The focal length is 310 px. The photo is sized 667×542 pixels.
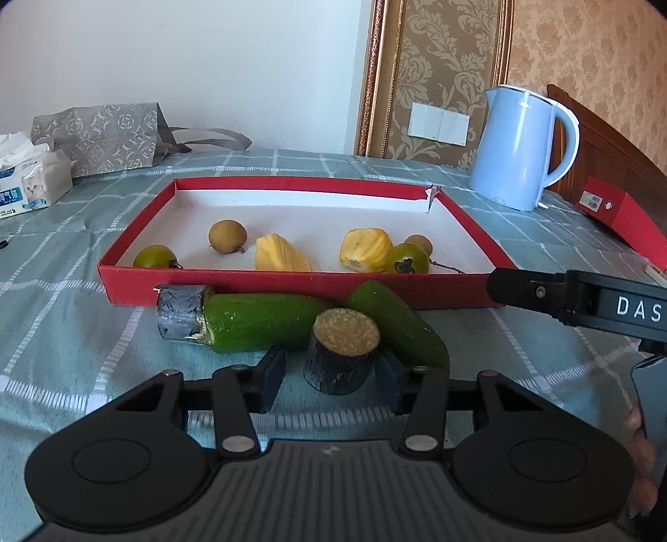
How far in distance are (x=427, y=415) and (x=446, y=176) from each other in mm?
616

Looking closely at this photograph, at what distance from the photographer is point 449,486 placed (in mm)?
47

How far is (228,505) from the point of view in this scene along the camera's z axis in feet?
0.140

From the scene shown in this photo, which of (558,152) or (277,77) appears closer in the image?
(277,77)

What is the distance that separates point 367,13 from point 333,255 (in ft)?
2.255

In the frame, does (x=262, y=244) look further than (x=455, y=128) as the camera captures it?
No

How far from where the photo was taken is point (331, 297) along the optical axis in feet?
0.636

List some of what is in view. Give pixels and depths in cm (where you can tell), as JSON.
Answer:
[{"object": "red tray", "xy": [292, 287], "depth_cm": 18.6}, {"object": "light blue kettle", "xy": [516, 150], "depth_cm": 46.2}, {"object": "tissue pack", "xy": [28, 180]}, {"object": "red box", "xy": [621, 217]}, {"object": "grey gift bag", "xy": [100, 137], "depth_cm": 39.5}]

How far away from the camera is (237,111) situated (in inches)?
27.09

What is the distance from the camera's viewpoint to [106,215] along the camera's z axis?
299 mm

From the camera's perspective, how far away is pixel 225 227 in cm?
24.0

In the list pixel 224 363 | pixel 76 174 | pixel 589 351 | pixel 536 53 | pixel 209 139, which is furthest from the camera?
pixel 536 53

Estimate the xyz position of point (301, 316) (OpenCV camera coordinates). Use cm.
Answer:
(-1.5, 2.0, 16.7)

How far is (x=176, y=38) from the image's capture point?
538 mm

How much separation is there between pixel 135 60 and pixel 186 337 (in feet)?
2.713

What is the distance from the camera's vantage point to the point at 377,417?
5.70 inches

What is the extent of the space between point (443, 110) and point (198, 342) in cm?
78.9

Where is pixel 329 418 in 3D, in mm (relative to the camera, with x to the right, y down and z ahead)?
(0, 69, 143)
